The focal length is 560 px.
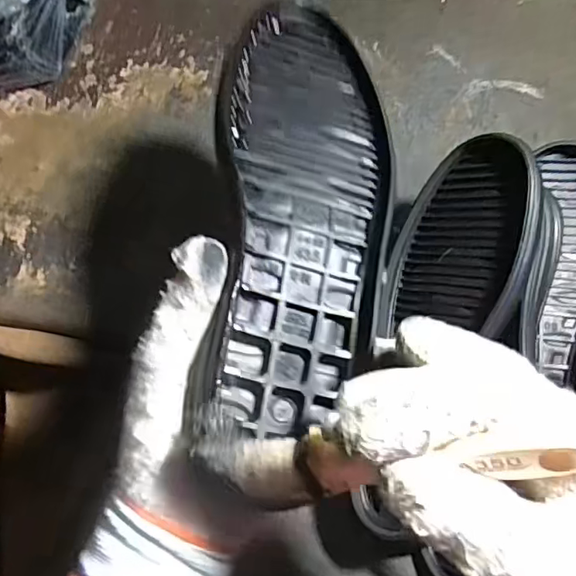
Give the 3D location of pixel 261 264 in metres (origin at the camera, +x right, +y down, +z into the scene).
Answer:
(-0.014, -0.012, 0.283)

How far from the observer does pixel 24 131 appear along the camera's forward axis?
1.847 feet

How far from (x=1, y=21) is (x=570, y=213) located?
54.4 centimetres

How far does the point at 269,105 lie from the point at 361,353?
163mm

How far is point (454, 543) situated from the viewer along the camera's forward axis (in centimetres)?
17.6

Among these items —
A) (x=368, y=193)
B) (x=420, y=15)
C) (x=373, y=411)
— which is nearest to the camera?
(x=373, y=411)

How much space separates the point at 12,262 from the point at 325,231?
325mm

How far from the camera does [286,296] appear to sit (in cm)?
28.0

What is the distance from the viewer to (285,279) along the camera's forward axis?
0.283 m

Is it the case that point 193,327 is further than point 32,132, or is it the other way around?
point 32,132

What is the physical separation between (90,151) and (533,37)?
0.486 m

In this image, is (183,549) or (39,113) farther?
(39,113)

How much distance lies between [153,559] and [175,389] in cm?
7.6

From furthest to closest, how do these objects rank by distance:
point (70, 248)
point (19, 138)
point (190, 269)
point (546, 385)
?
point (19, 138)
point (70, 248)
point (190, 269)
point (546, 385)

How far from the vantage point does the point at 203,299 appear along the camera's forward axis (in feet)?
0.845

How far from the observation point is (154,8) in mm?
653

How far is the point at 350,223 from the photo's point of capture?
310 mm

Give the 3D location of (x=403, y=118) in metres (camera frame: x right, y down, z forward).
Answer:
(0.116, -0.170, 0.561)

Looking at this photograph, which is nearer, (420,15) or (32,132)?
(32,132)

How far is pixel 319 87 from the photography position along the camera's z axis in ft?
1.149

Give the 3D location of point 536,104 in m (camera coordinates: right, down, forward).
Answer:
(0.250, -0.184, 0.563)

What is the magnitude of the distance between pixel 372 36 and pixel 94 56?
307 mm

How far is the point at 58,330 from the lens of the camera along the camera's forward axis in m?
0.476
